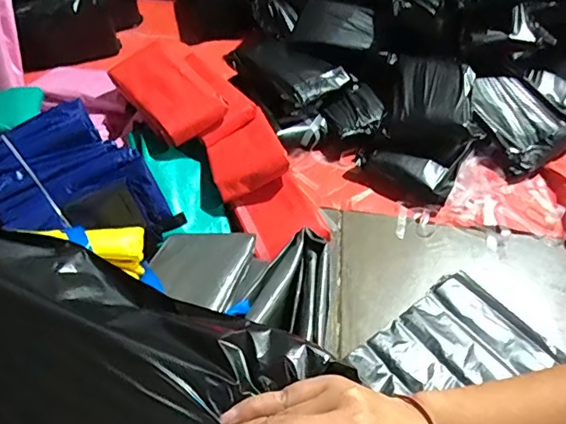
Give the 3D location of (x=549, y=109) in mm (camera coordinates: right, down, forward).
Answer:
(718, -278, 1352)

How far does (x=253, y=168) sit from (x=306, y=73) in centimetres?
39.6

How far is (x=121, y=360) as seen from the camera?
0.323 m

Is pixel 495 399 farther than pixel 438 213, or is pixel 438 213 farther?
pixel 438 213

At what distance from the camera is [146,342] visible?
338mm

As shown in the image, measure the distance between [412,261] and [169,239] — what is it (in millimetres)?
537

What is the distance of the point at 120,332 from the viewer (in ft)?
1.125

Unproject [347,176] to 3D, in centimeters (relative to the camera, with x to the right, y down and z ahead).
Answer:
(16.5, -9.0, 127.4)

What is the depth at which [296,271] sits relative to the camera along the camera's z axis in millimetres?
893

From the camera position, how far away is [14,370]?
316 millimetres

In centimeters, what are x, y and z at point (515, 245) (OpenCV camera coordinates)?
(53.0, 7.7, 114.5)

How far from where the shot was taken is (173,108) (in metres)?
1.158

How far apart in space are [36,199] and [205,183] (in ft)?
1.265

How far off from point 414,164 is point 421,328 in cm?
42.8

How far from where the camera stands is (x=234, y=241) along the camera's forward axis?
3.208 feet

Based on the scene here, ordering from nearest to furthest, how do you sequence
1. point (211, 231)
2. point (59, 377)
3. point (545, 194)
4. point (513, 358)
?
point (59, 377)
point (513, 358)
point (211, 231)
point (545, 194)

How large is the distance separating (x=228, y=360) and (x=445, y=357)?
2.422 feet

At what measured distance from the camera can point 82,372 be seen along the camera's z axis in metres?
0.318

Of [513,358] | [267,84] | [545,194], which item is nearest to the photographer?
[513,358]

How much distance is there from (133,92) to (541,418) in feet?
3.636

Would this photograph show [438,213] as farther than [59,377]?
Yes

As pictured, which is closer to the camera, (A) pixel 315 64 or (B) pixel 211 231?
(B) pixel 211 231

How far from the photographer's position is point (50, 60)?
4.890ft
